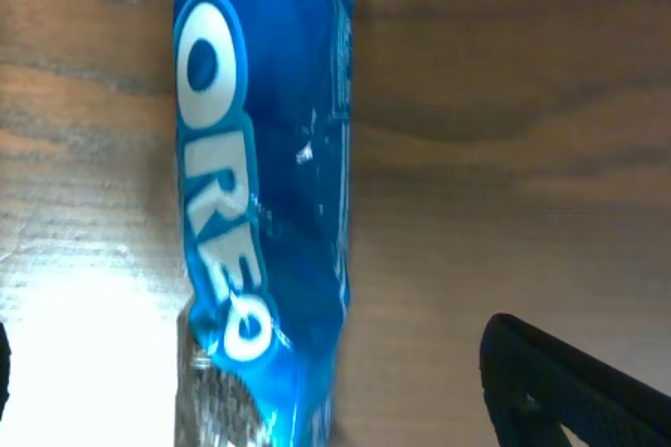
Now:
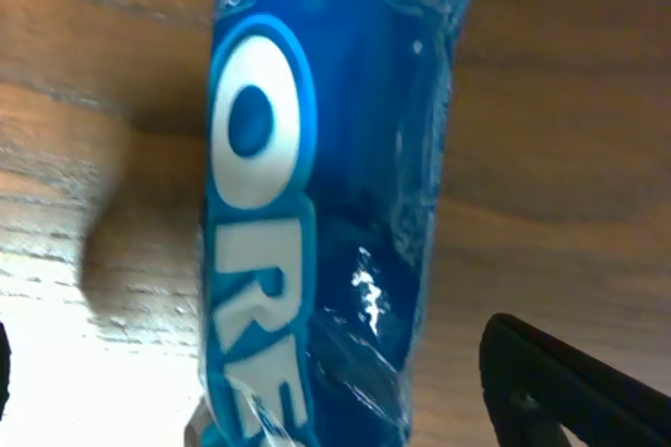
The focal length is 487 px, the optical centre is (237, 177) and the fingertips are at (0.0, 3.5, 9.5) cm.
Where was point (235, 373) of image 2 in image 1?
[206, 251]
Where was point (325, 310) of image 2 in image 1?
[267, 199]
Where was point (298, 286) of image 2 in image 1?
[243, 180]
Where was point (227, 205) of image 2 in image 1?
[190, 128]
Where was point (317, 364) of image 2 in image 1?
[267, 241]
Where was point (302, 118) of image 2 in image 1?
[237, 57]
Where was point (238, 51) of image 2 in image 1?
[191, 16]
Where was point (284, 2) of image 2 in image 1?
out of view
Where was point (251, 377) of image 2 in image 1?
[218, 252]
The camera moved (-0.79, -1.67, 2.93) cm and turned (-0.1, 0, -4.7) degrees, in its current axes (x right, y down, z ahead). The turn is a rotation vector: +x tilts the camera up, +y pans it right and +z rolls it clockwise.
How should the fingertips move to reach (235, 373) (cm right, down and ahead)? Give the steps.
Match in image 1: (206, 251)
Lens distortion: small
Without the rotation = (206, 251) rotated by (0.1, 0, 4.7) degrees = (200, 247)
Disparity in y = 247 - 373 = -126 px
Pixels from centre = 247 - 177 = 70 px
Depth = (focal length * move down - pixels from centre * move ahead) / disparity = (487 * (-1.67) - 70 * 2.93) / (-126) = (-813.29 - 205.1) / (-126) = -1018.39 / (-126) = 8.1 cm
Right of the camera = (x - centre x) * depth / focal length = (235 - 237) * 8.1 / 487 = 0.0 cm
Down from the camera = (y - centre y) * depth / focal length = (373 - 177) * 8.1 / 487 = 3.3 cm
Offset = (right, down, depth) - fingertips = (0.0, 3.3, 8.1) - (0.0, 3.5, 9.5) = (0.0, -0.2, -1.4) cm
Would the fingertips close on that exact spot? yes
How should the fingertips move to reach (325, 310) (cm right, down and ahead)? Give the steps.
Match in image 1: (267, 199)
Lens distortion: small
Without the rotation = (267, 199) rotated by (0.1, 0, 4.7) degrees = (265, 201)
Disparity in y = 201 - 310 = -109 px
Pixels from centre = 201 - 177 = 24 px
Depth = (focal length * move down - pixels from centre * move ahead) / disparity = (487 * (-1.67) - 24 * 2.93) / (-109) = (-813.29 - 70.32) / (-109) = -883.61 / (-109) = 8.1 cm
Right of the camera = (x - centre x) * depth / focal length = (325 - 237) * 8.1 / 487 = 1.5 cm
Down from the camera = (y - centre y) * depth / focal length = (310 - 177) * 8.1 / 487 = 2.2 cm
Offset = (right, down, depth) - fingertips = (1.5, 2.2, 8.1) - (0.0, 3.5, 9.5) = (1.5, -1.3, -1.4) cm
Would the fingertips close on that exact spot? maybe
